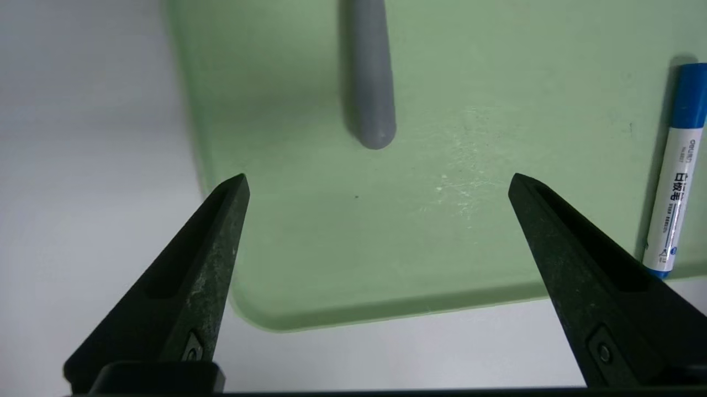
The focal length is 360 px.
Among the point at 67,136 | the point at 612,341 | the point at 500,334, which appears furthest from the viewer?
the point at 500,334

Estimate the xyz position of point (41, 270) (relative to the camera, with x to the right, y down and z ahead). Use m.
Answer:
(-0.201, 0.049, 0.230)

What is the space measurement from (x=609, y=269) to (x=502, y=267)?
18.5 cm

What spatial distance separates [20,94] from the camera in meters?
0.20

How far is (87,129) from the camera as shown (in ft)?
0.68

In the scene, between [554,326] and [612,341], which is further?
[554,326]

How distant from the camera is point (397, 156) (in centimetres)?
22.6

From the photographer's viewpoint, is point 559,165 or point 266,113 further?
point 559,165

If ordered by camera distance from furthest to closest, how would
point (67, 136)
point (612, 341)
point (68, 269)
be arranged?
1. point (68, 269)
2. point (67, 136)
3. point (612, 341)

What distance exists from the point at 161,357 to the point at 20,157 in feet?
0.73

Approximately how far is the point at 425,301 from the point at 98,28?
0.26 m

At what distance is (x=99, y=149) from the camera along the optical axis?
8.30 inches

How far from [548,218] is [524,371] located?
0.25m

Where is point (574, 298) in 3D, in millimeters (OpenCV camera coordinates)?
(56, 25, 88)

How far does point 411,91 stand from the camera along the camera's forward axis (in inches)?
8.43

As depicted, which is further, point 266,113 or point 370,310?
point 370,310

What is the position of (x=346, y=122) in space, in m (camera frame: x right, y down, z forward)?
(-0.002, -0.045, 0.217)

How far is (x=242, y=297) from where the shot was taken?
0.808 feet

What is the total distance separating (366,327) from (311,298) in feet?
0.16

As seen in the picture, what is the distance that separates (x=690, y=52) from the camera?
220mm

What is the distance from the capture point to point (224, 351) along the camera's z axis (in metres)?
0.26

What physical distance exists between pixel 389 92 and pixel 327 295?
14.4 cm

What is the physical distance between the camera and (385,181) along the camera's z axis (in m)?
0.23
